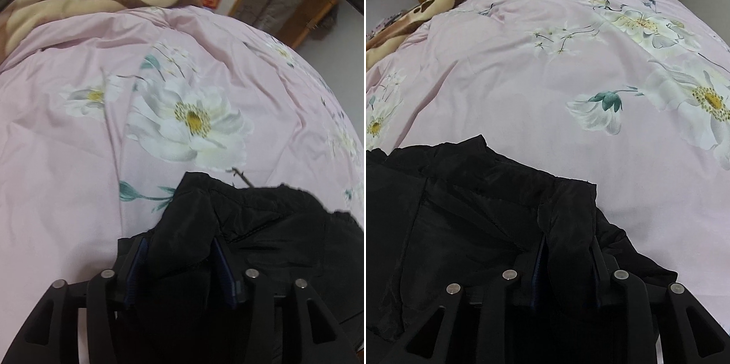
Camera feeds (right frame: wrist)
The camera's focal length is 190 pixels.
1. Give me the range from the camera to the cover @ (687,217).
The camera is 125mm from the cover @ (687,217).
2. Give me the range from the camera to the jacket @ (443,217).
The camera is 166mm from the jacket @ (443,217).
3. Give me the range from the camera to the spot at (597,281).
The camera is 72mm from the spot at (597,281).
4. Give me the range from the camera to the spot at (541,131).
The camera is 187mm from the spot at (541,131).
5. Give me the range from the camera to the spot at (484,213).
The camera is 156mm from the spot at (484,213).
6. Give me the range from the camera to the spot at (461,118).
The camera is 212mm from the spot at (461,118).
